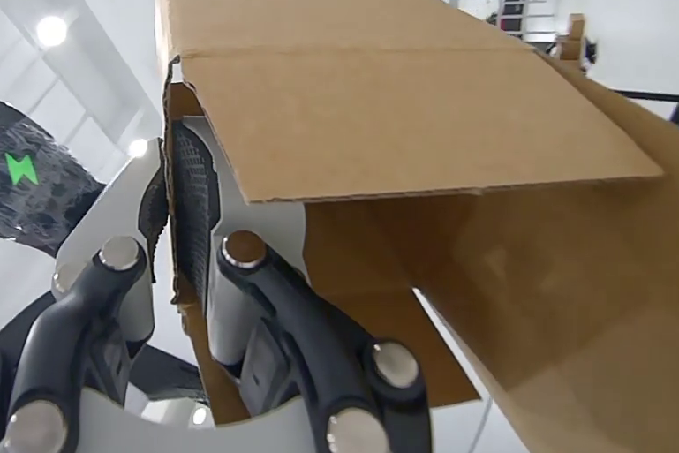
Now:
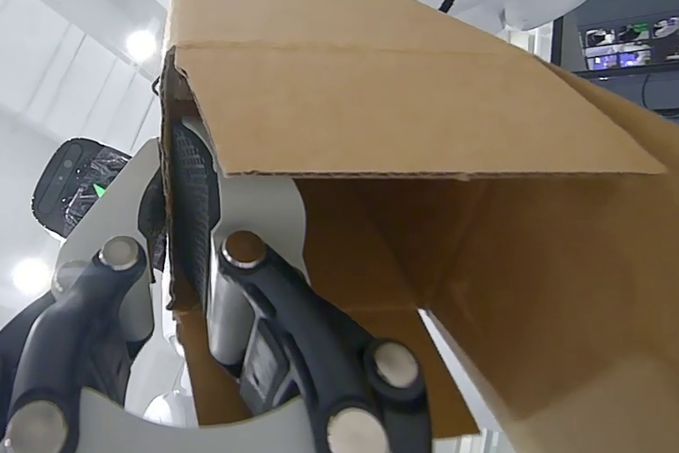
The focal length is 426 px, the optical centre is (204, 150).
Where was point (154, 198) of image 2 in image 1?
on the gripper
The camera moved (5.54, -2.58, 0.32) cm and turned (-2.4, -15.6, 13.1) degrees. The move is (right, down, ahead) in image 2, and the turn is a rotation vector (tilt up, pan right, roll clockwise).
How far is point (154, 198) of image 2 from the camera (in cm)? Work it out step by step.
Match in image 1: it moves with the camera, so can't triangulate
Depth ≈ 11.4 cm
